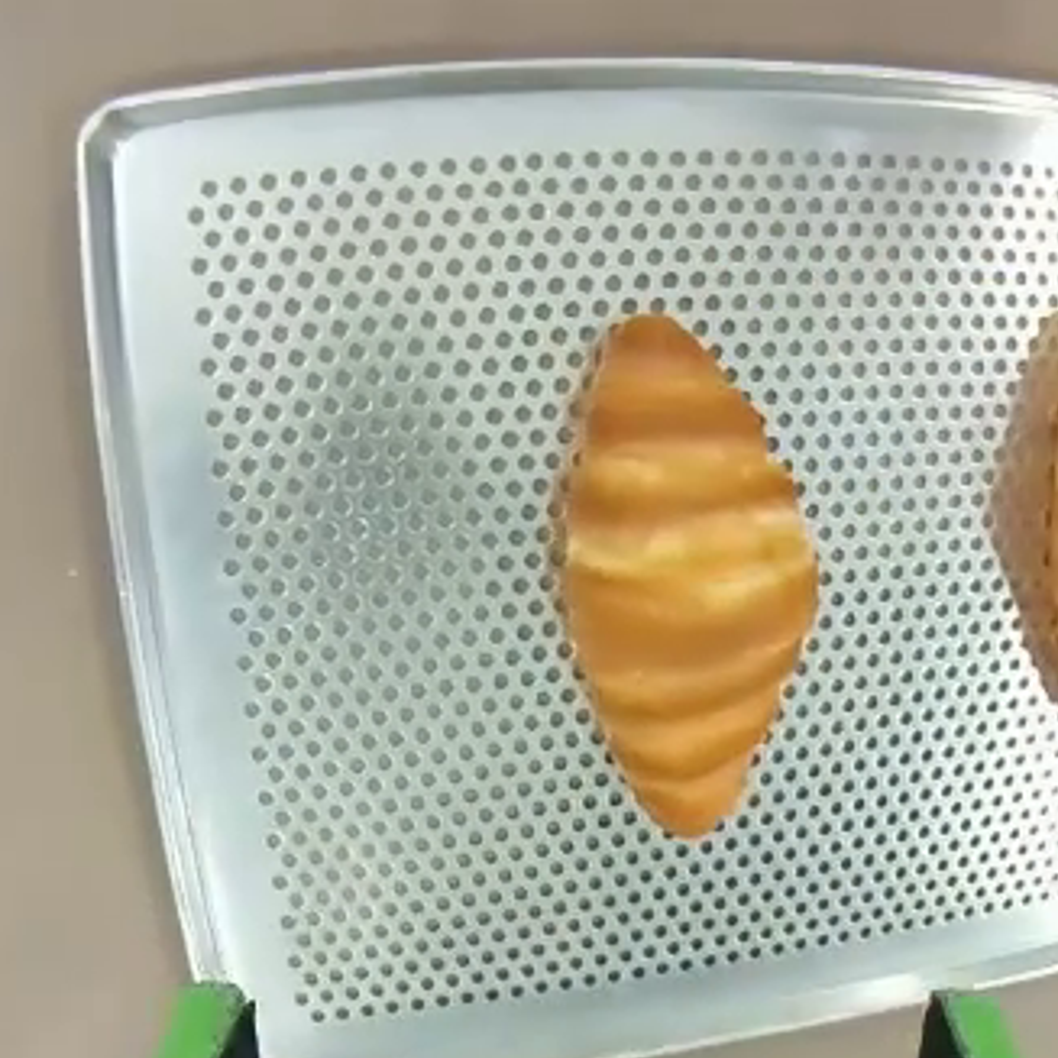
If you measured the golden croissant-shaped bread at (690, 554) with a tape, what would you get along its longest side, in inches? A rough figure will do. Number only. 6
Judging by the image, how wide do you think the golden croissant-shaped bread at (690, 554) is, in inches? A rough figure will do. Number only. 3
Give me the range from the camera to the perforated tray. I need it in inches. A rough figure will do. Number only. 12
